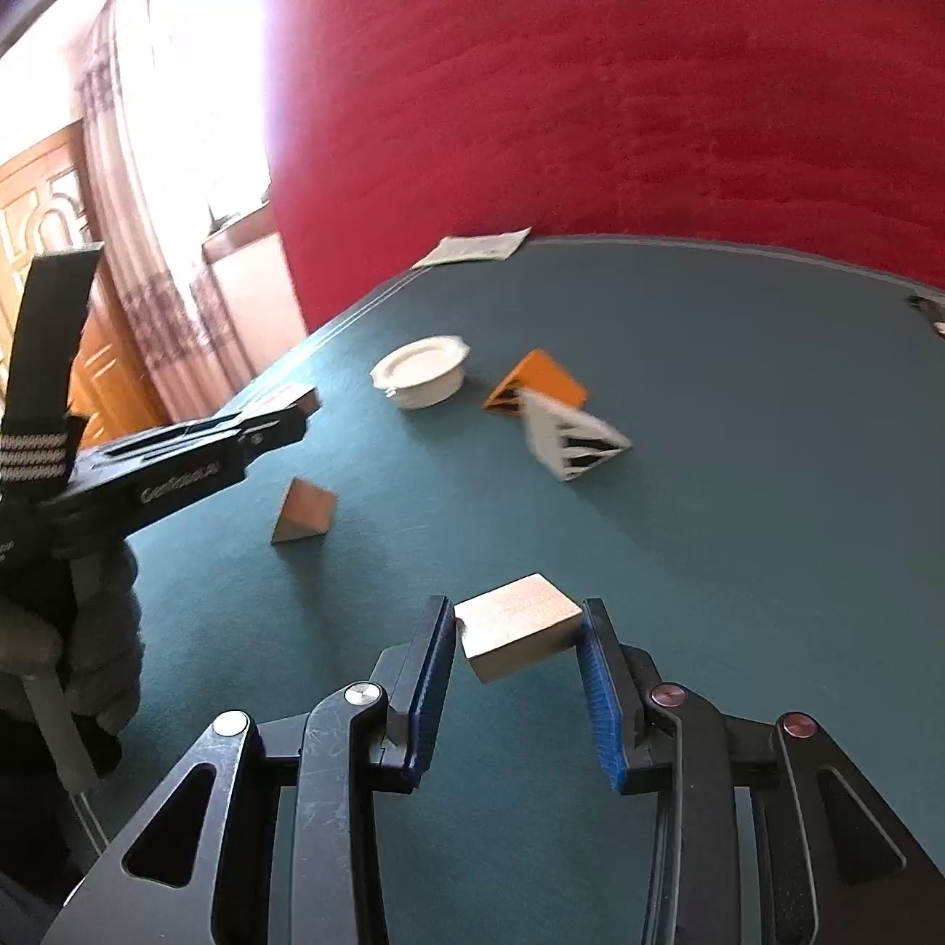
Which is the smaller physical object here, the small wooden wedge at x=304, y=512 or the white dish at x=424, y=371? the small wooden wedge
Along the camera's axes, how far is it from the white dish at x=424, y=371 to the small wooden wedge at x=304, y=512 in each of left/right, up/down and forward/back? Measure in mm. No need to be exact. 53 millimeters to the left, 89 millimeters down, 61 millimeters back
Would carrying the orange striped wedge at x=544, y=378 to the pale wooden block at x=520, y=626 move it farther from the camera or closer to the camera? closer
